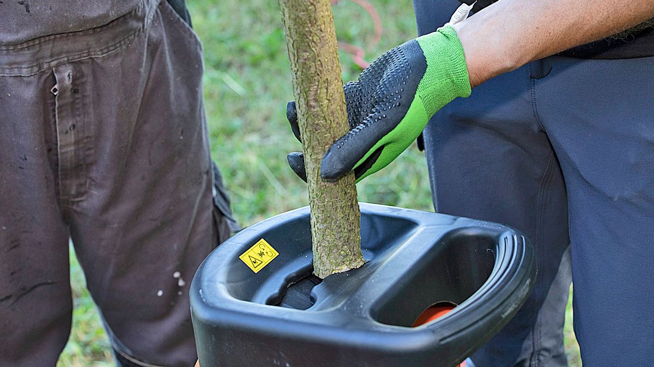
### The green knitted glove cuff — depth, in mm?
Roughly 999 mm.

### How far apart are the work glove @ (391,104) and the green knitted glove cuff @ (442,69) in real space, point to point, in mm?
roughly 66 mm

### Range to the work glove, in mm?
It's roughly 974 mm from the lens.

